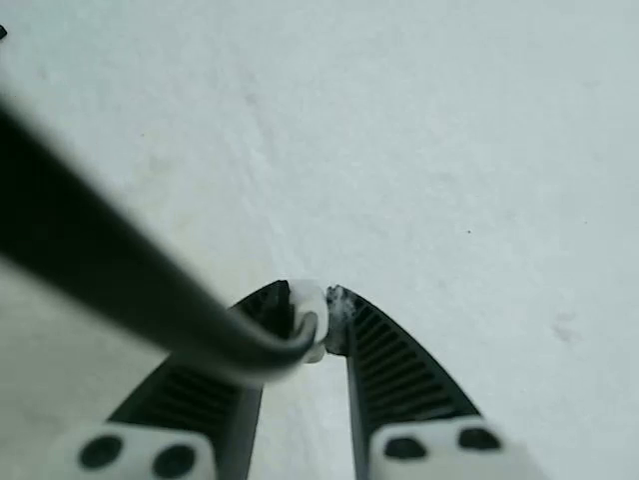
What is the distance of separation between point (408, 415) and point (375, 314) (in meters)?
0.035

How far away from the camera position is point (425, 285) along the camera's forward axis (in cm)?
21.1

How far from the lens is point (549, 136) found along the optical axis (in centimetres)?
23.9

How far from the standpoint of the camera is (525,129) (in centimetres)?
23.7

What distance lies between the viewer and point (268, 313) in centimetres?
12.0

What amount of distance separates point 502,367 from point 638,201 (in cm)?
11.8

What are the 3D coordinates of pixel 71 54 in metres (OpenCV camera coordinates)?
(-0.111, -0.082, 0.208)

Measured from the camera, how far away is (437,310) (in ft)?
0.687

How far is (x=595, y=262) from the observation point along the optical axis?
227mm

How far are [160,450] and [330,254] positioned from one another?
0.465 feet

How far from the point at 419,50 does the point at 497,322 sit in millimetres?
142

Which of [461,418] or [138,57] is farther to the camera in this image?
[138,57]

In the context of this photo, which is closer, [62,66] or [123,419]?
[123,419]

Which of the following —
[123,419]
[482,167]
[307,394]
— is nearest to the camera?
[123,419]

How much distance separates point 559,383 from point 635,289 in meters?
0.065

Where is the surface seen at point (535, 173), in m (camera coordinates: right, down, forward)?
(0.113, -0.031, 0.233)

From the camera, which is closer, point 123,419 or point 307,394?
point 123,419

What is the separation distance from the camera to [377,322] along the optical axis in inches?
4.49

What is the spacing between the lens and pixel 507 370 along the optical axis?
209 millimetres

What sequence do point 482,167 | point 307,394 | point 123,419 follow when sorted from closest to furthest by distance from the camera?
point 123,419, point 307,394, point 482,167

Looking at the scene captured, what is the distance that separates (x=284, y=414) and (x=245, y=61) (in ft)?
0.535

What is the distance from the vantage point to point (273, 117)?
217mm

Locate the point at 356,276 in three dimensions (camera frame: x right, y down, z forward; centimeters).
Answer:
(2.0, 2.0, 20.7)
